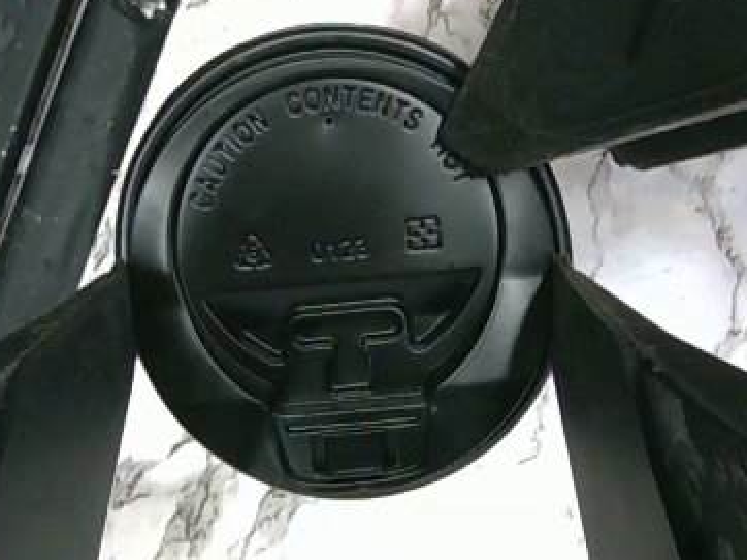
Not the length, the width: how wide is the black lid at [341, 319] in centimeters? 7.4
